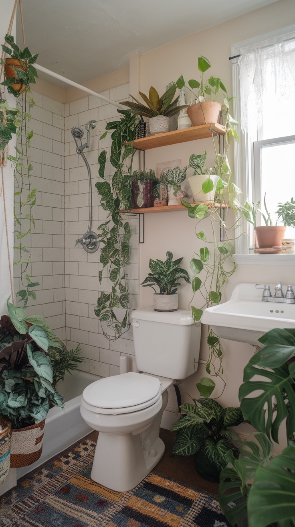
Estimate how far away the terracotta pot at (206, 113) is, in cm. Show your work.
Edge pixels: (187, 114), (221, 108)
True span ≈ 19.4 cm
Span in pixels = √((221 - 187)² + (114 - 108)²) = 35 px
Focal length ≈ 340 px
Distance from the camera = focal length · true span / span in pixels = 340 · 19.4 / 35 = 188.5 cm
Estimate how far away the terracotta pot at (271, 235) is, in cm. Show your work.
Edge pixels: (254, 229), (285, 229)
True span ≈ 17.3 cm
Span in pixels = 285 - 254 = 31 px
Distance from the camera = focal length · true span / span in pixels = 340 · 17.3 / 31 = 189.7 cm
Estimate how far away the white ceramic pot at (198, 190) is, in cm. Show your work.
Edge pixels: (188, 178), (219, 178)
True span ≈ 17.5 cm
Span in pixels = 219 - 188 = 31 px
Distance from the camera = focal length · true span / span in pixels = 340 · 17.5 / 31 = 191.9 cm
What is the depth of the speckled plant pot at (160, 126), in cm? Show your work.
Edge pixels: (149, 125), (170, 125)
True span ≈ 13.1 cm
Span in pixels = 170 - 149 = 21 px
Distance from the camera = focal length · true span / span in pixels = 340 · 13.1 / 21 = 212.1 cm
